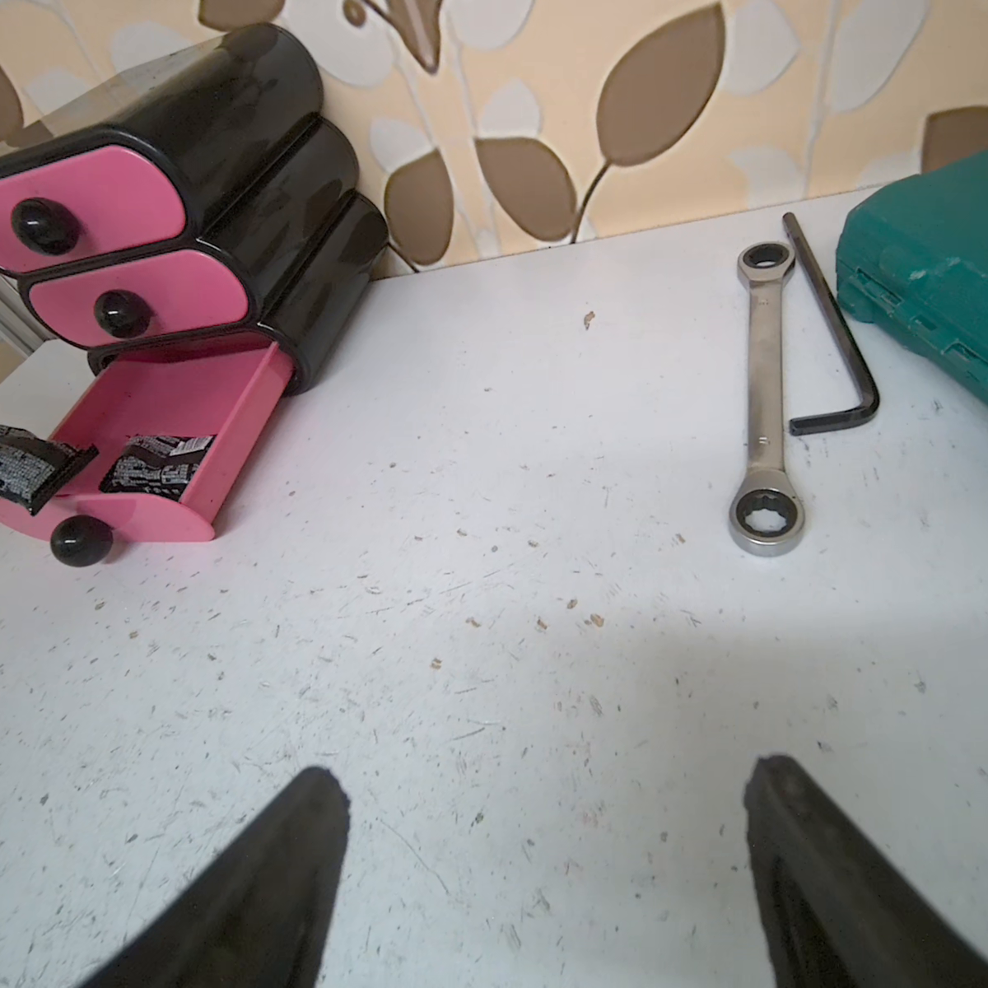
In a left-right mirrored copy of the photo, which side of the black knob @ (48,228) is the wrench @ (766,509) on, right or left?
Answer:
Left
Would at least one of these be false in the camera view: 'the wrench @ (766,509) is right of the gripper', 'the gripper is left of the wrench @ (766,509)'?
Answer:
No
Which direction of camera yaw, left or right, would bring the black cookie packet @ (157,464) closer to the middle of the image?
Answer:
Left
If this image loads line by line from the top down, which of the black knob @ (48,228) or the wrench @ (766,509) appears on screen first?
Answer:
The black knob
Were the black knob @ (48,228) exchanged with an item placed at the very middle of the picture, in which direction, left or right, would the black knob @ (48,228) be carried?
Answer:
Right
